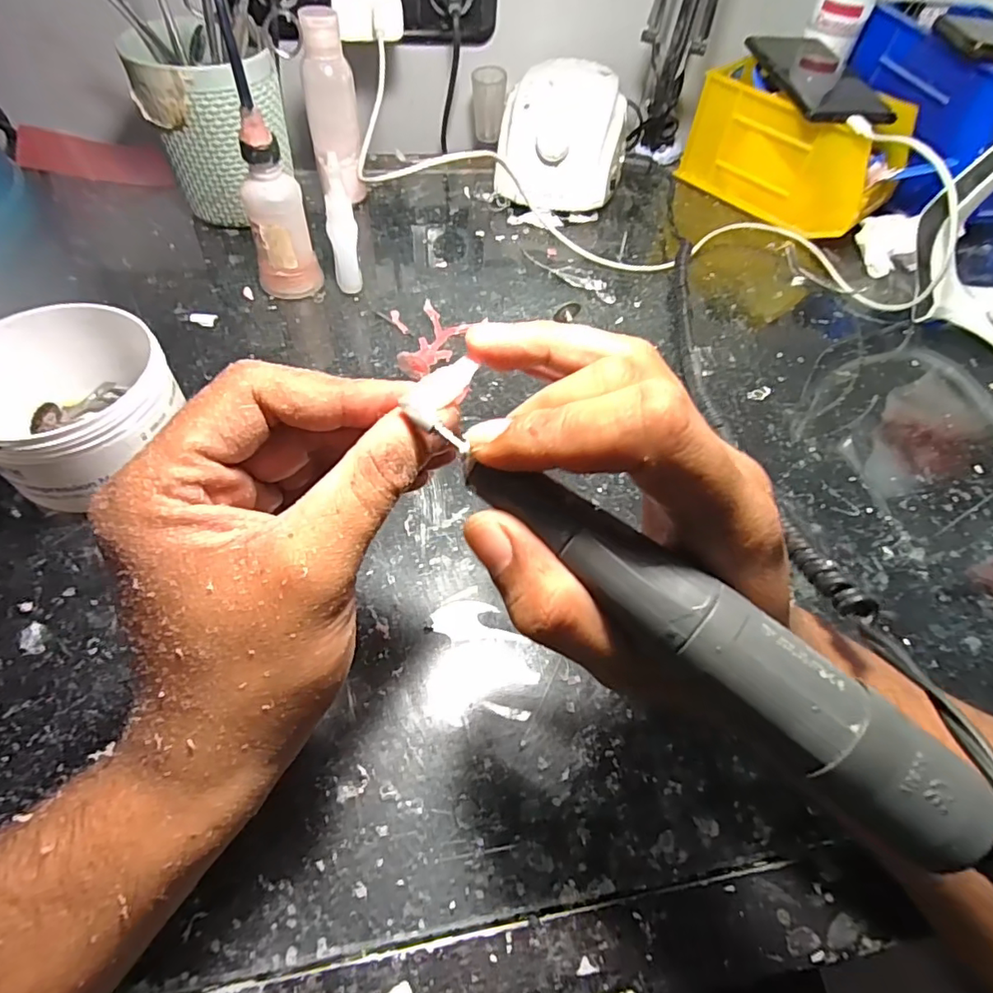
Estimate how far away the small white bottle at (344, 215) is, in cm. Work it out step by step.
Endpoints: (327, 153), (356, 295)
True size ≈ 9.8 cm
Size in the image = √((356 − 327)² + (295 − 153)²) = 145 px
Focal length ≈ 550 px
Distance from the camera = focal length × true size ÷ size in the image = 550 × 9.8 ÷ 145 = 37.2 cm
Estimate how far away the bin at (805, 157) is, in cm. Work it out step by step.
Endpoints: (692, 120), (894, 185)
True size ≈ 19.1 cm
Size in the image = √((894 − 692)² + (185 − 120)²) = 212 px
Distance from the camera = focal length × true size ÷ size in the image = 550 × 19.1 ÷ 212 = 49.6 cm
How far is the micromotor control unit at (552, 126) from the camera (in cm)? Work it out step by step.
Endpoints: (562, 57), (562, 213)
True size ≈ 13.8 cm
Size in the image = 213 − 57 = 156 px
Distance from the camera = focal length × true size ÷ size in the image = 550 × 13.8 ÷ 156 = 48.7 cm
